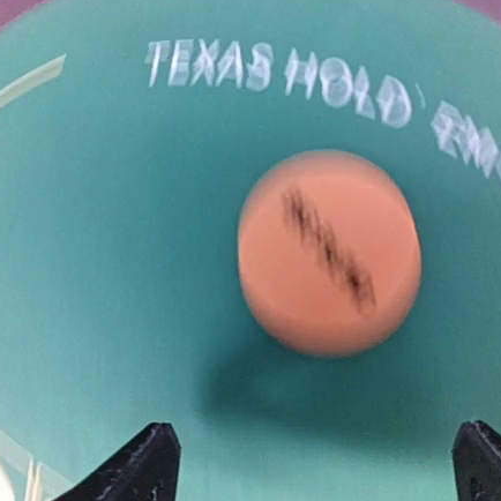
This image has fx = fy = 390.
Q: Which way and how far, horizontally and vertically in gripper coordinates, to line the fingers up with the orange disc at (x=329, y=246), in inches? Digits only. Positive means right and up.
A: 0.1, 1.7
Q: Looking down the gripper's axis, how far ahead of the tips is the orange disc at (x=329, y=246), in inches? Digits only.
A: 1.4
